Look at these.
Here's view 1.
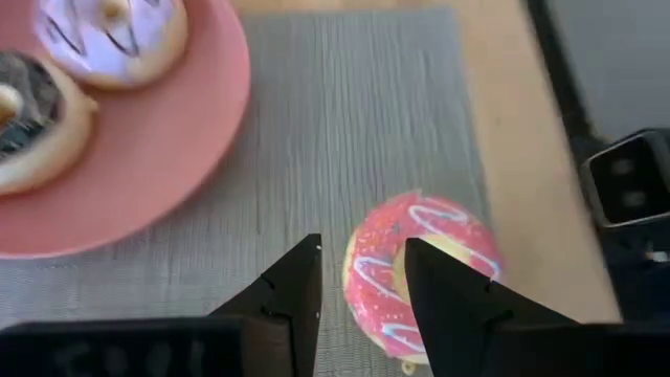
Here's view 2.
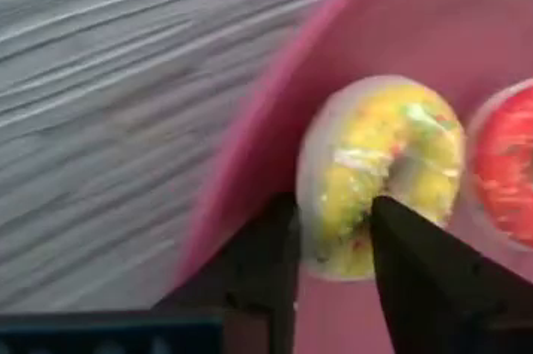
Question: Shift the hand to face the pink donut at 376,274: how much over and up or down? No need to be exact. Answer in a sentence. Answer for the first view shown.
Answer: The planar move that aligns the end effector with the pink donut at 376,274 is 0.01m right and 0.04m down.

